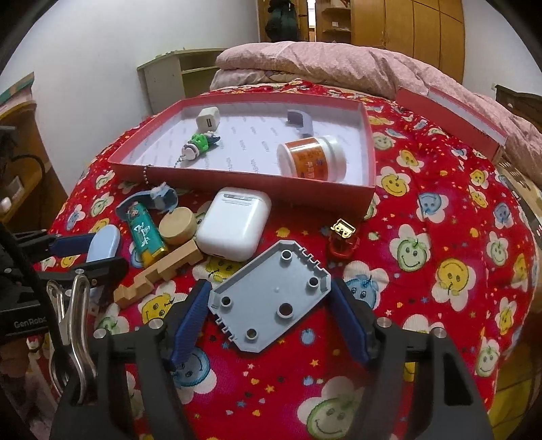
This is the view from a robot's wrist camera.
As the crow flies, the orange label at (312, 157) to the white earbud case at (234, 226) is 7.0 centimeters.
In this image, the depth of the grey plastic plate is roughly 11.4 centimeters.
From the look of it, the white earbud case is 13.0 centimeters from the camera.
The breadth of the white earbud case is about 4.1 centimeters.
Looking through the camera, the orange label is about 13.4 centimeters away.
